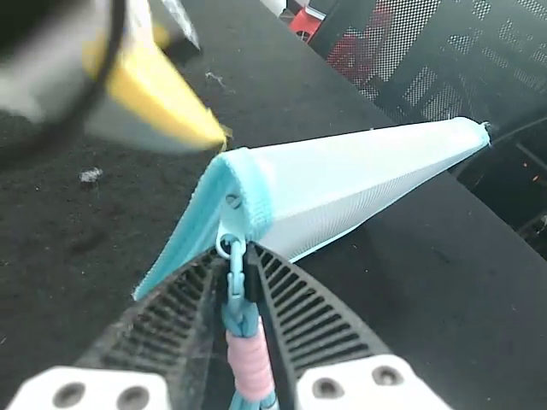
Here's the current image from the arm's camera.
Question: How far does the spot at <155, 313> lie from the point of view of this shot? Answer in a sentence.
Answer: Seen from the camera, the spot at <155, 313> lies at a depth of 0.088 m.

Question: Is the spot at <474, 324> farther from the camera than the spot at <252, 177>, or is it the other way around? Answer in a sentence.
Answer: Between the spot at <252, 177> and the spot at <474, 324>, the one that lies farther from the camera is the spot at <474, 324>.

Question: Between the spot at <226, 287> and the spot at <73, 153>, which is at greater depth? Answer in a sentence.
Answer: In this photo, of the spot at <226, 287> and the spot at <73, 153>, the more distant one is the spot at <73, 153>.

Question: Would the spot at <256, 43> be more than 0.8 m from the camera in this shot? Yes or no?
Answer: No

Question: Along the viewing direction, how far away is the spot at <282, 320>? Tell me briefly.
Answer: The depth of the spot at <282, 320> is 0.087 m.

